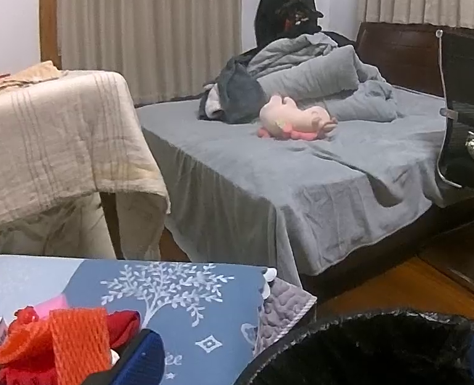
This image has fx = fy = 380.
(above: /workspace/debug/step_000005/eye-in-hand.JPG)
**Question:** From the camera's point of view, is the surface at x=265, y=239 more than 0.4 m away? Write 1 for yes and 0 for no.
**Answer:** 1

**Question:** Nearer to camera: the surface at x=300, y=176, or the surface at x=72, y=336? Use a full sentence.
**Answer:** The surface at x=300, y=176 and the surface at x=72, y=336 differ in depth, and the closer of them is the surface at x=72, y=336.

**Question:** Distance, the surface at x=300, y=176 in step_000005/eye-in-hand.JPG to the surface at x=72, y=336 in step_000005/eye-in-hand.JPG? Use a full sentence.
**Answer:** The surface at x=300, y=176 in step_000005/eye-in-hand.JPG and the surface at x=72, y=336 in step_000005/eye-in-hand.JPG sit about 0.845 m from each other.

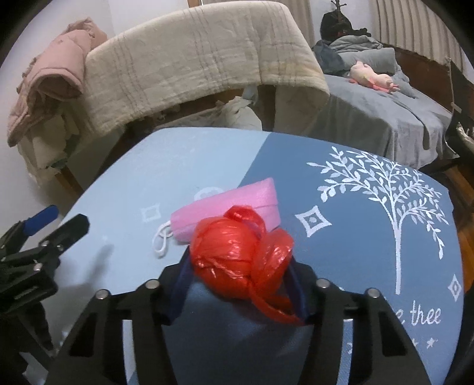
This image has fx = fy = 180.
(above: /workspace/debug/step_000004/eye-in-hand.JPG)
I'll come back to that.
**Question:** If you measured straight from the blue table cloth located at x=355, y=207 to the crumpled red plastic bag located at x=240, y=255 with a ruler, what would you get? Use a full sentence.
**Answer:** Going straight from the blue table cloth located at x=355, y=207 to the crumpled red plastic bag located at x=240, y=255 covers 0.128 m.

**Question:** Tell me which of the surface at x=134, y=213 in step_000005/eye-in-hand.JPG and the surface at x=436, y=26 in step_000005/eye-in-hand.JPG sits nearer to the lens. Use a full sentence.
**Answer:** In the depth comparison of the surface at x=134, y=213 in step_000005/eye-in-hand.JPG and the surface at x=436, y=26 in step_000005/eye-in-hand.JPG, the closer one is the surface at x=134, y=213 in step_000005/eye-in-hand.JPG.

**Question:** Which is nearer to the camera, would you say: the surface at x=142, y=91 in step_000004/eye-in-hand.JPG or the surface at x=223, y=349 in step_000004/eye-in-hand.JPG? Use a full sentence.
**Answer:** Depth-wise, of the surface at x=142, y=91 in step_000004/eye-in-hand.JPG and the surface at x=223, y=349 in step_000004/eye-in-hand.JPG, the nearer is the surface at x=223, y=349 in step_000004/eye-in-hand.JPG.

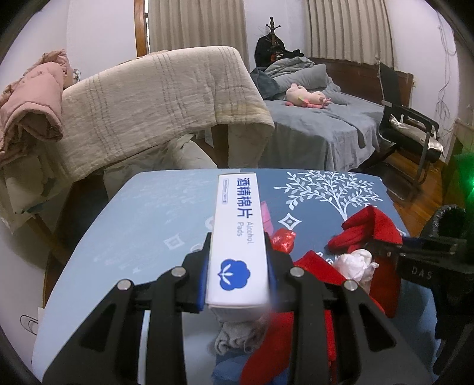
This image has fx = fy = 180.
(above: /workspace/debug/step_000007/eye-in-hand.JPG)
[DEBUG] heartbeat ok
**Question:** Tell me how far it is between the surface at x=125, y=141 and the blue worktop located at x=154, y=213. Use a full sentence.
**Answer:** The Euclidean distance from the surface at x=125, y=141 to the blue worktop located at x=154, y=213 measures 0.295 m.

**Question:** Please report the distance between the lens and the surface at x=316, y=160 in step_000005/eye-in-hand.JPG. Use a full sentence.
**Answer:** The surface at x=316, y=160 in step_000005/eye-in-hand.JPG sits 1.165 m from the camera.

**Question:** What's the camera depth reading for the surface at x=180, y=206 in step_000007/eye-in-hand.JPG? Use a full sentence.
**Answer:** The surface at x=180, y=206 in step_000007/eye-in-hand.JPG sits 0.299 m from the camera.

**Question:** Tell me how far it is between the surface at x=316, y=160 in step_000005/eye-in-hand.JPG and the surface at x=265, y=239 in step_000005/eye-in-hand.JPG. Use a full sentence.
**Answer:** Measured in 3D, the distance from the surface at x=316, y=160 in step_000005/eye-in-hand.JPG to the surface at x=265, y=239 in step_000005/eye-in-hand.JPG is 0.320 m.

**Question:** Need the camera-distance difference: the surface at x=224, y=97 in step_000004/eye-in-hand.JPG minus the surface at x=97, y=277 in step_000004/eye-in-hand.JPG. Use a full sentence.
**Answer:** The depth gap between the surface at x=97, y=277 in step_000004/eye-in-hand.JPG and the farther surface at x=224, y=97 in step_000004/eye-in-hand.JPG is 1.784 m.

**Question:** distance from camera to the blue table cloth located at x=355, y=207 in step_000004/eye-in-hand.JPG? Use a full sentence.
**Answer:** The estimated depth of the blue table cloth located at x=355, y=207 in step_000004/eye-in-hand.JPG from the camera is 0.151 m.

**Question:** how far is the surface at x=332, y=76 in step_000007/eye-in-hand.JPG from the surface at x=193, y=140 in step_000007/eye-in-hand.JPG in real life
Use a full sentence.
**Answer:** A straight line from the surface at x=193, y=140 in step_000007/eye-in-hand.JPG to the surface at x=332, y=76 in step_000007/eye-in-hand.JPG would be 2.345 m long.

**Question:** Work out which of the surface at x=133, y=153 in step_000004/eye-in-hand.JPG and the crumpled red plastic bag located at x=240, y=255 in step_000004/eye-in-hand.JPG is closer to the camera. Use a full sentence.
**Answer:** Measured from the camera, the closer of the surface at x=133, y=153 in step_000004/eye-in-hand.JPG and the crumpled red plastic bag located at x=240, y=255 in step_000004/eye-in-hand.JPG is the crumpled red plastic bag located at x=240, y=255 in step_000004/eye-in-hand.JPG.

